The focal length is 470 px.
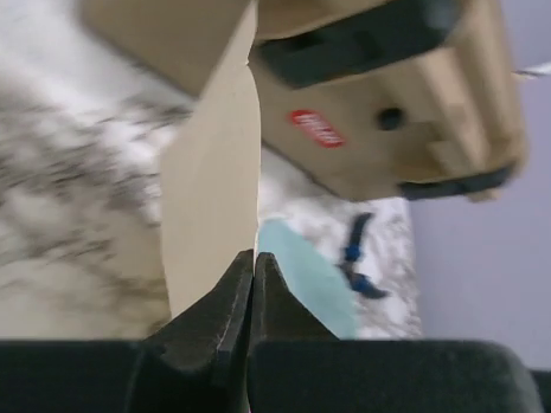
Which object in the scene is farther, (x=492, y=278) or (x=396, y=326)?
(x=492, y=278)

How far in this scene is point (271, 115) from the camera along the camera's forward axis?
0.384 m

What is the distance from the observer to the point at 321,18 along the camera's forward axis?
0.231 metres

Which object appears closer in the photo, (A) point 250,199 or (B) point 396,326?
(A) point 250,199

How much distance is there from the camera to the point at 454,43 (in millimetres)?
291

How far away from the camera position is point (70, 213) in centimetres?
25.8

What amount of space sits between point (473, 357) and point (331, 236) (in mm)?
524

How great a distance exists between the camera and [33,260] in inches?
9.25

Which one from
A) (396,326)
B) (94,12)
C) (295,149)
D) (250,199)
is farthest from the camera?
(396,326)

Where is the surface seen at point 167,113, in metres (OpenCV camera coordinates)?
(-0.079, -0.069, 0.342)

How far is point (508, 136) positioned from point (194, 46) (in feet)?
0.952

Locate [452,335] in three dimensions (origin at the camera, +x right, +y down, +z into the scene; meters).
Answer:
(0.314, 0.230, 0.823)

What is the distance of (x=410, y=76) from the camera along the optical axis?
0.278 metres

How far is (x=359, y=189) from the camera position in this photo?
0.547 meters

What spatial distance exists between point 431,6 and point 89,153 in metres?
0.205

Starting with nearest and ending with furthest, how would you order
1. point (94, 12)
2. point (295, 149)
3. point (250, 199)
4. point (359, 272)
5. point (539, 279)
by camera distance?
point (250, 199), point (94, 12), point (295, 149), point (359, 272), point (539, 279)

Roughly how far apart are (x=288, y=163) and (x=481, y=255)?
0.507 meters

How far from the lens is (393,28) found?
0.236 meters

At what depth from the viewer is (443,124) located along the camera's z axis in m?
0.340

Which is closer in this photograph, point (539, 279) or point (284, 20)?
point (284, 20)

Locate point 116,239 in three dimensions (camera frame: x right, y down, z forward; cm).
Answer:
(-9.6, 2.0, 28.2)

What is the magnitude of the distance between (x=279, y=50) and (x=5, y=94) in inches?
5.70

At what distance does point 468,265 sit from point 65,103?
75.6cm
